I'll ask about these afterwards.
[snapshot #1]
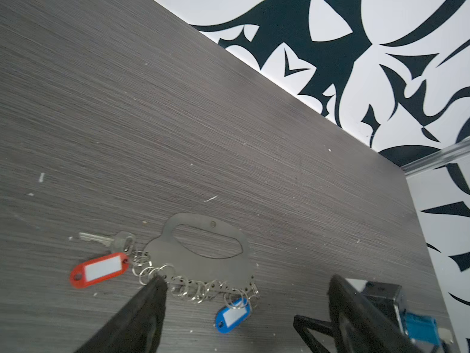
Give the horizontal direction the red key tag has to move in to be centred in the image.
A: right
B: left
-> A
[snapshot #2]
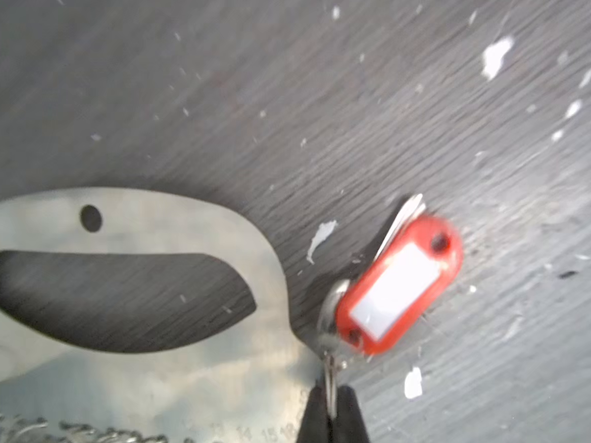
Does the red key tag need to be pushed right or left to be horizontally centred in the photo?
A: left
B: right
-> A
